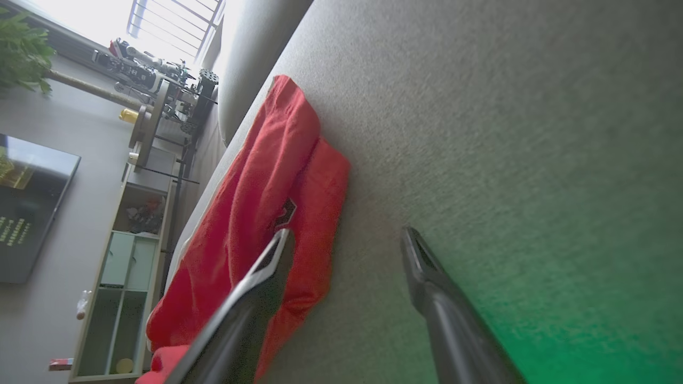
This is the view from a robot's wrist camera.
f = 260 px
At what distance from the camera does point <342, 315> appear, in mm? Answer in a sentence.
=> From the lens, point <342, 315> is about 128 millimeters away.
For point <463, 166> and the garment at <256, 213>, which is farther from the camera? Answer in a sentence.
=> Between the garment at <256, 213> and point <463, 166>, the one that lies farther from the camera is the garment at <256, 213>.
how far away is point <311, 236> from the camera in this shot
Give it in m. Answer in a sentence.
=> In camera coordinates, point <311, 236> has a depth of 0.131 meters.
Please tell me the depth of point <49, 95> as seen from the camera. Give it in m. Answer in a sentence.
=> Seen from the camera, point <49, 95> lies at a depth of 2.317 meters.
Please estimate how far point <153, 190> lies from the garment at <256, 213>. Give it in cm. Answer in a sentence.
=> The straight-line distance between point <153, 190> and the garment at <256, 213> is 251.6 centimeters.
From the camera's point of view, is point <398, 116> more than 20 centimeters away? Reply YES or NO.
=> NO
